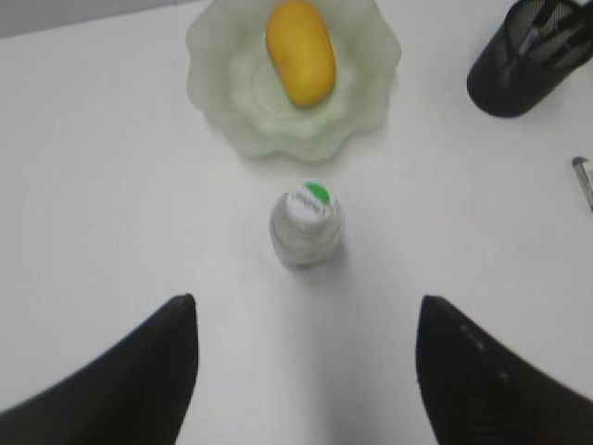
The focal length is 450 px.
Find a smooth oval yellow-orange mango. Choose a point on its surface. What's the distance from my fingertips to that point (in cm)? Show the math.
Where the fingertips would meet: at (305, 326), depth ≈ 12.0 cm
Smooth oval yellow-orange mango: at (297, 36), depth ≈ 44.5 cm
Ahead = object depth - fingertip depth = 44.5 - 12.0 = 32.5 cm
Right of the fingertips ≈ -0.1 cm
Down from the fingertips ≈ -19.7 cm
Straight-line distance = sqrt(ahead^2 + right^2 + down^2) = sqrt(32.5^2 + (-0.1)^2 + (-19.7)^2) = 38.0 cm
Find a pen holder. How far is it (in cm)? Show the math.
Location: (510, 79)
Edge pixels: (502, 24), (554, 86)
Span in the image = sqrt((554 - 502)^2 + (86 - 24)^2) = 81 px
Real span ≈ 7.6 cm
Distance from the camera = focal length * real span / span in the image = 450 * 7.6 / 81 = 42.2 cm
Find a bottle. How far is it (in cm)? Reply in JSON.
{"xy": [308, 215], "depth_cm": 29.3}
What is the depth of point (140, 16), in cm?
51.4
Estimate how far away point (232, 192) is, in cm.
46.4
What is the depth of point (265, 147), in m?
0.435
